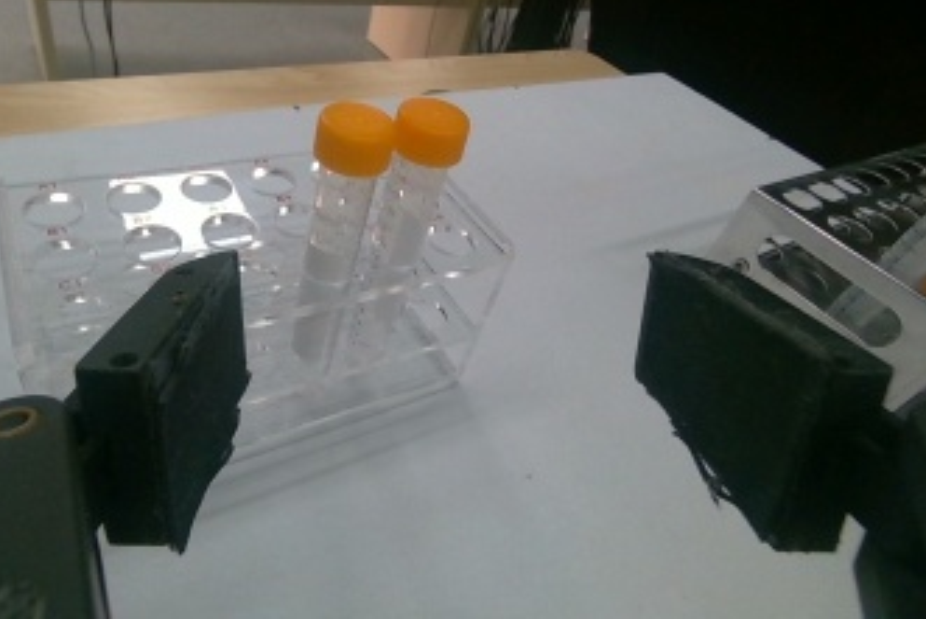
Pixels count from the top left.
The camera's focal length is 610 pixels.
Q1. Can you estimate how wide the orange cap near (353, 133) actually is? Use a full sentence.
A1. To grasp the orange cap near (353, 133), the gripper must open about 1.9 cm.

Q2. Taking depth into account, what's the distance between the perforated metal rack near (815, 228) and the orange cap near (353, 133)? Use a full sentence.
A2. The perforated metal rack near (815, 228) and the orange cap near (353, 133) sit about 22.8 cm from each other.

Q3. Guess how far the perforated metal rack near (815, 228) is from the lens. Use a full sentence.
A3. The camera is separated from the perforated metal rack near (815, 228) by 26.5 cm.

